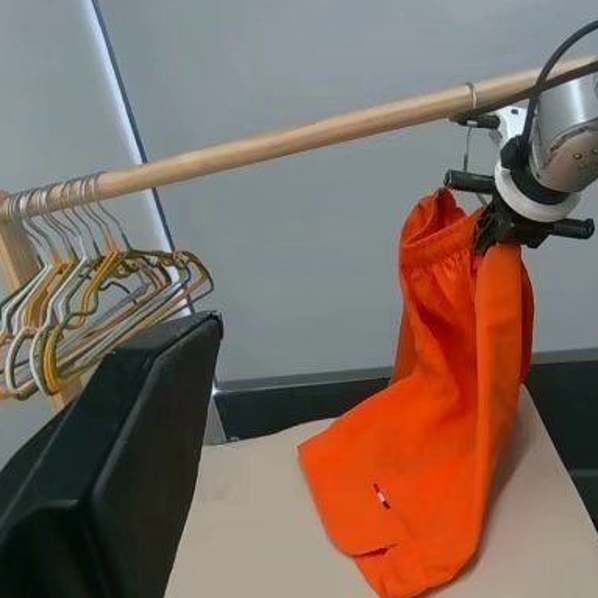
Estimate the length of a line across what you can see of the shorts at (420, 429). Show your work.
True size ≈ 25.9 cm
Opposite edges: (357, 565), (507, 244)
Size in the image = √((507 - 357)² + (565 - 244)²) = 354 px
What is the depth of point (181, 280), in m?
0.750
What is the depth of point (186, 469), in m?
0.085
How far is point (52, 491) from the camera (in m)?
0.061
